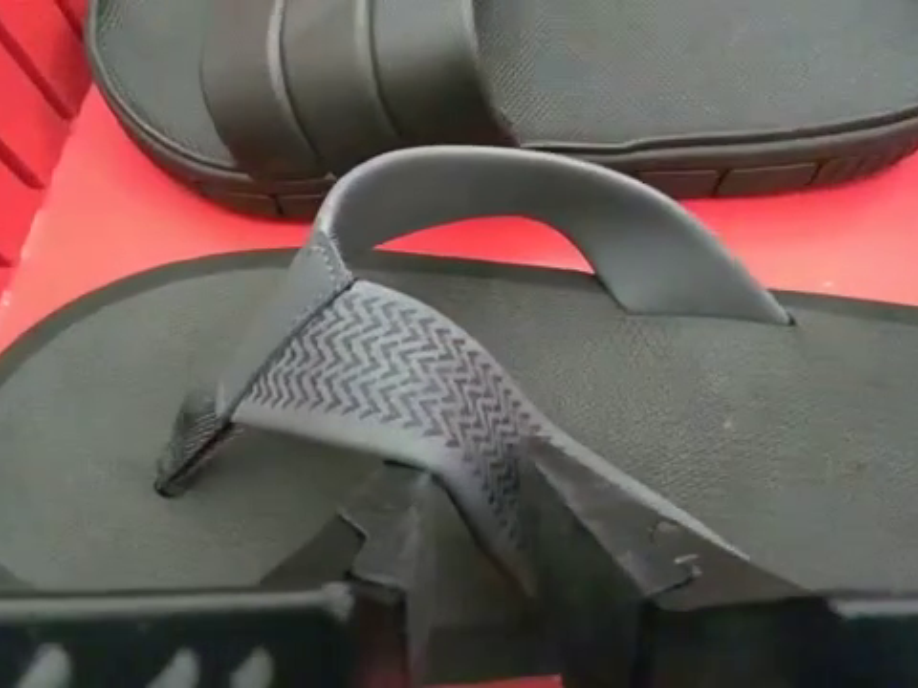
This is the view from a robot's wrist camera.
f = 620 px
Slicing the image top to bottom at a point between the black thong slide at (169, 442) and the wide strap at (343, 83), would the black thong slide at (169, 442) be in the right or left half?
left
If you push the black wide-strap slide at (750, 96) sideways from its right side, as seen from the camera, does it move away from the gripper or toward the gripper?
toward the gripper
If this photo were flipped left-to-right, would the black wide-strap slide at (750, 96) appear to the right or left of the black thong slide at (169, 442)?
left
Working up from the photo's lower edge, would the black thong slide at (169, 442) be met later than the black wide-strap slide at (750, 96)?
no
